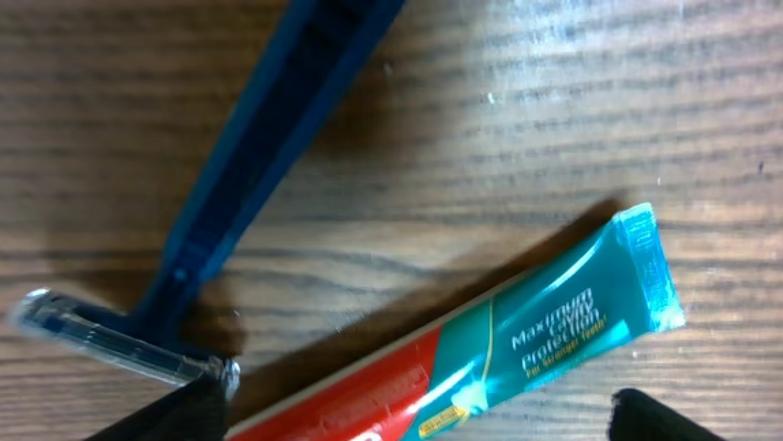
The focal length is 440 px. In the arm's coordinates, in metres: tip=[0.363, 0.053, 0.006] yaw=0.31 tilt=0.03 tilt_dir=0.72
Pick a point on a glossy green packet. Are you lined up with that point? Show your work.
Glossy green packet: at (598, 299)
Where the gripper would land: (412, 404)
Gap right in the picture ≈ 0.039 m
Gap up in the picture ≈ 0.022 m
Picture right, in the arm's axes = (cos(yaw), sin(yaw)) = (cos(0.31), sin(0.31)) = (0.952, 0.305)
Picture up, in the arm's axes = (-sin(yaw), cos(yaw)) = (-0.305, 0.952)
Move = gap right * picture right + gap up * picture up = 0.039 * (0.952, 0.305) + 0.022 * (-0.305, 0.952) = (0.030, 0.033) m
Goal = tip + move = (0.363, 0.053) + (0.030, 0.033) = (0.393, 0.086) m
Length of the move = sqrt(0.030^2 + 0.033^2) = 0.045 m
Lined up (within 0.02 m)? 0.045 >= 0.02, so no
